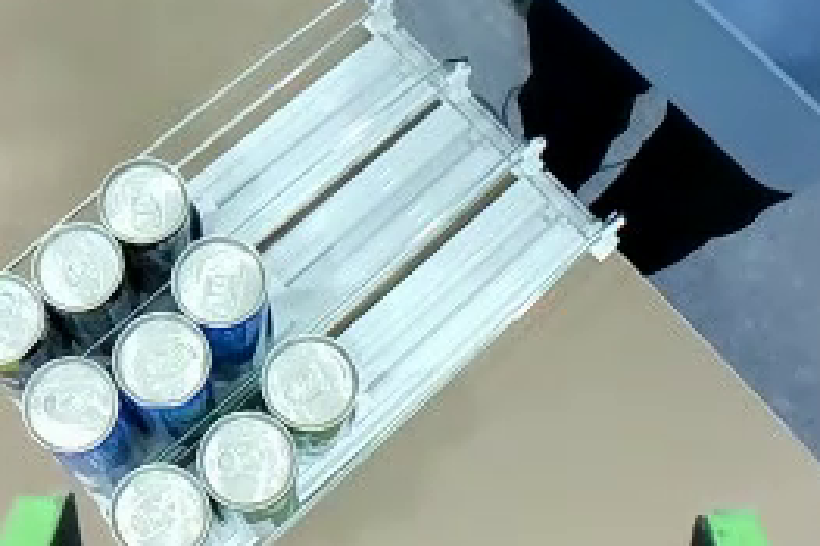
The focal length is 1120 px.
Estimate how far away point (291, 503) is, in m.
0.69
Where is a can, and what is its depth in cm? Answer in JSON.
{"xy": [310, 369], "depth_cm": 58.4}
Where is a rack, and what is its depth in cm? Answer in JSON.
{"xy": [406, 223], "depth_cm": 75.9}
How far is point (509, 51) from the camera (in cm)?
184.4
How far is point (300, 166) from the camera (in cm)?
76.7
